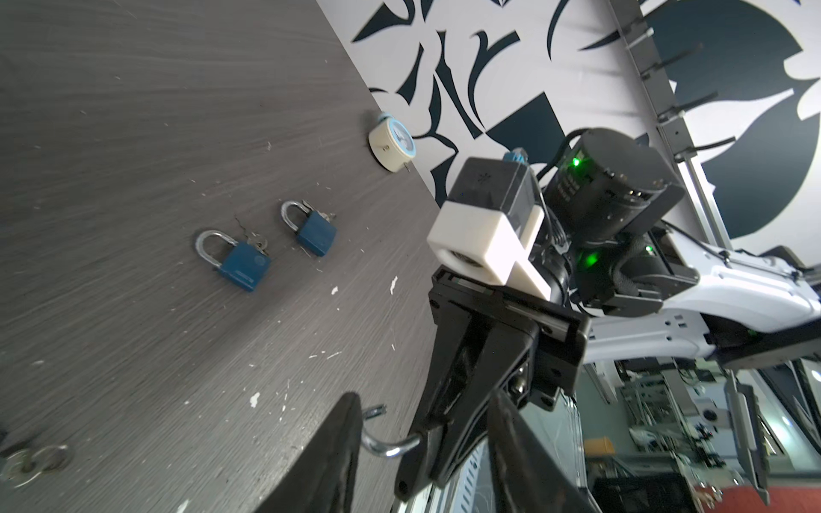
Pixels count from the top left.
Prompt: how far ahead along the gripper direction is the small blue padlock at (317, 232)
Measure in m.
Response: Roughly 0.264 m

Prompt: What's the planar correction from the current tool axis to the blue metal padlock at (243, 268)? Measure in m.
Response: Left by 0.165 m / down by 0.053 m

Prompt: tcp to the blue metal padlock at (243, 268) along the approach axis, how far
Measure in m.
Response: Roughly 0.175 m

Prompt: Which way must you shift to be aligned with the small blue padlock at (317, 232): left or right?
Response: Left

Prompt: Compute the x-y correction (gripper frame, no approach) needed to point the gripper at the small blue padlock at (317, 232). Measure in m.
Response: Left by 0.123 m / down by 0.058 m

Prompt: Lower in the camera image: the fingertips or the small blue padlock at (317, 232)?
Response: The fingertips

